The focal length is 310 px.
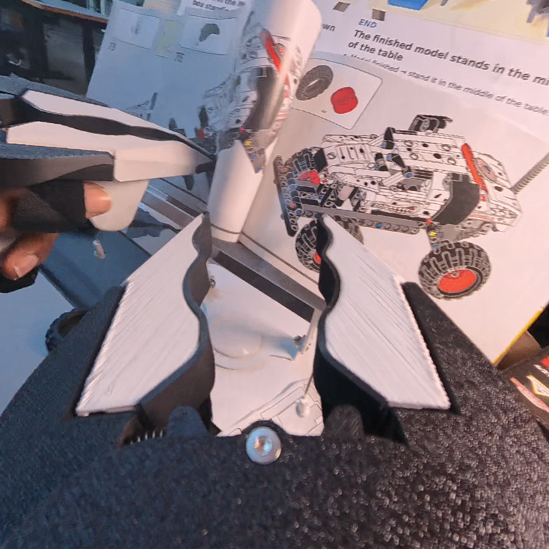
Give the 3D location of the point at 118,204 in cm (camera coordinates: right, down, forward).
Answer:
(-9.0, -4.1, 17.0)

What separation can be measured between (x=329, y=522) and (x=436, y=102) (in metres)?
0.18

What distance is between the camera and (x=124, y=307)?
0.277 ft

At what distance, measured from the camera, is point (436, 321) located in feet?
0.27

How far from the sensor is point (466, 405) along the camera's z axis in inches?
2.58

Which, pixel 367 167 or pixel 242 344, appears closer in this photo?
pixel 367 167

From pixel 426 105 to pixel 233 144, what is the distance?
103mm

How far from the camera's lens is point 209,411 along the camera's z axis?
0.933 ft

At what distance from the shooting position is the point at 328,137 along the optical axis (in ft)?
0.55

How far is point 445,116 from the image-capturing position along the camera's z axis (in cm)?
15.5

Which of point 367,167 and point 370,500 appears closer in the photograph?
point 370,500

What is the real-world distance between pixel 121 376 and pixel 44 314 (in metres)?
0.32

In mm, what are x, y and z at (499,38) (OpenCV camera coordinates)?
(118, -125, 154)

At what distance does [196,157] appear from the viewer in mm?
179

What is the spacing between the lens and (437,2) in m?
0.16

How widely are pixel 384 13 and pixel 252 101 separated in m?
0.11

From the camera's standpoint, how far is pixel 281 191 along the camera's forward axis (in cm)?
17.8

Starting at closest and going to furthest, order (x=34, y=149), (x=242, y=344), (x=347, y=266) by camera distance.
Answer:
1. (x=347, y=266)
2. (x=34, y=149)
3. (x=242, y=344)

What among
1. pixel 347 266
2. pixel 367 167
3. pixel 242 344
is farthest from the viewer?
pixel 242 344

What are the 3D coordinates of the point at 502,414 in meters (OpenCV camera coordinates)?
(0.044, 0.027, 0.064)

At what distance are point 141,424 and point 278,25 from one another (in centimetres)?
16.6

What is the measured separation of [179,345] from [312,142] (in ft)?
0.46

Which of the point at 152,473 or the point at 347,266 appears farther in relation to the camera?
the point at 347,266
